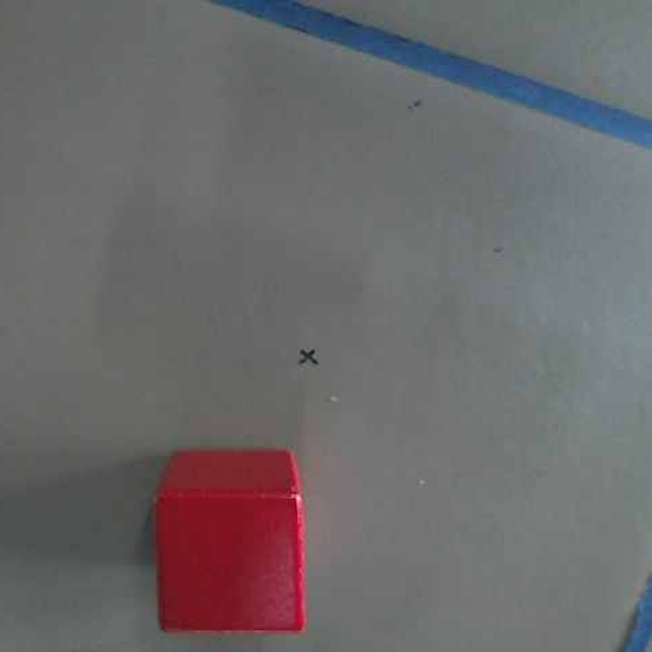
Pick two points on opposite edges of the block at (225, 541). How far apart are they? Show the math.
True size ≈ 4.9 cm
Edge pixels: (156, 541), (302, 541)
Size in pixels = 302 - 156 = 146 px
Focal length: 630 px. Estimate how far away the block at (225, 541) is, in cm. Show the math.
Depth = focal length * true size / size in pixels = 630 * 4.9 / 146 = 21.1 cm
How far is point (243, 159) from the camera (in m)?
0.249
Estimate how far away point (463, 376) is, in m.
0.252
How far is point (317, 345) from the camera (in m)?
0.254
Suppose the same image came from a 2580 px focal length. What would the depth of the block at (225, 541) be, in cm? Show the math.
Depth = focal length * true size / size in pixels = 2580 * 4.9 / 146 = 86.6 cm
